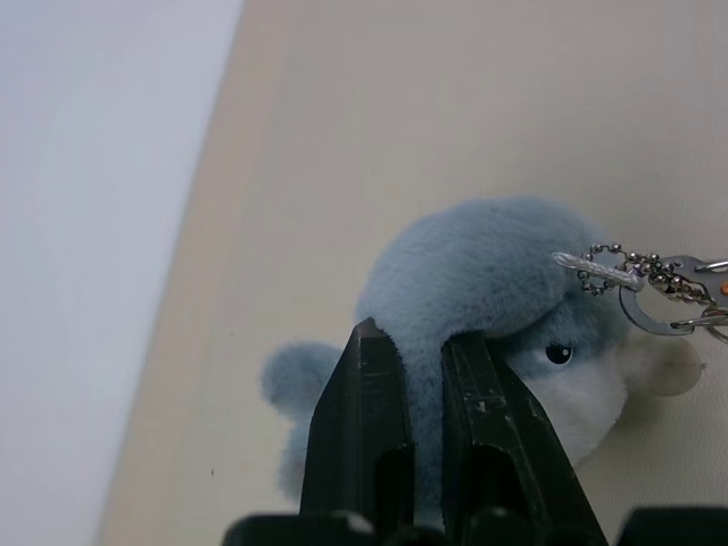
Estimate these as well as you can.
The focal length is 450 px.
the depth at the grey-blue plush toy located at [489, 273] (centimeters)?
8.5 centimeters
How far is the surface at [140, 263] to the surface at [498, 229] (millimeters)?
497 millimeters
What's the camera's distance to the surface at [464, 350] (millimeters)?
78 millimeters
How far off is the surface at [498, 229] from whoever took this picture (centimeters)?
9.0 centimeters
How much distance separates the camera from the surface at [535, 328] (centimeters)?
9.1 centimeters
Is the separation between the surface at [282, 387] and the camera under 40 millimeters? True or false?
False
